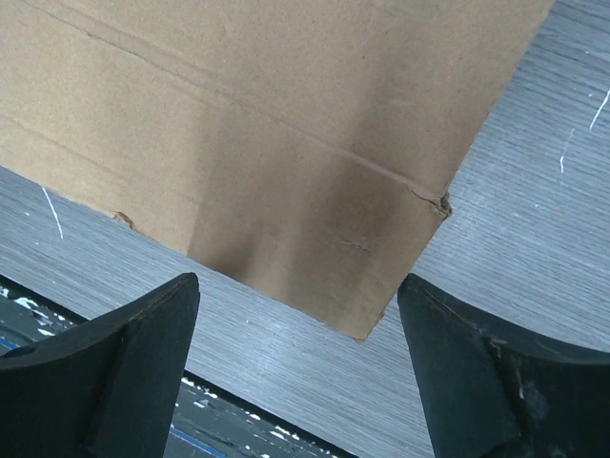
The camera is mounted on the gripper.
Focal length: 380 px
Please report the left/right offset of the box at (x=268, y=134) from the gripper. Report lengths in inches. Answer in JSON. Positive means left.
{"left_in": 0.3}
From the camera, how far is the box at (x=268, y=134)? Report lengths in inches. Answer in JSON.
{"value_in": 4.6}
